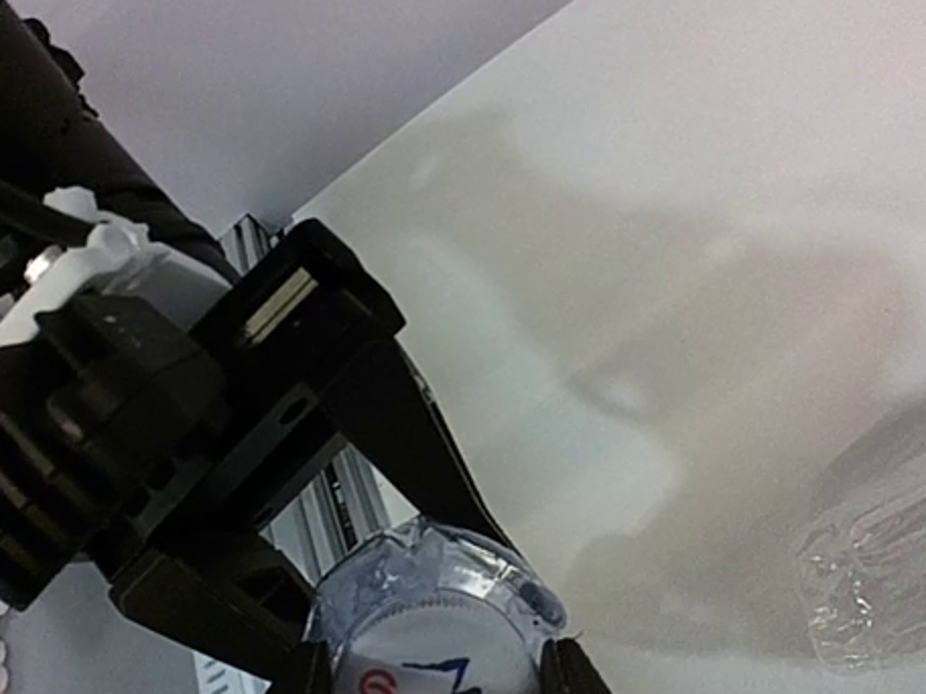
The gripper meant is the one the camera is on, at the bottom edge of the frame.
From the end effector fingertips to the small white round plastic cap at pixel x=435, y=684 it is 0.8 centimetres.
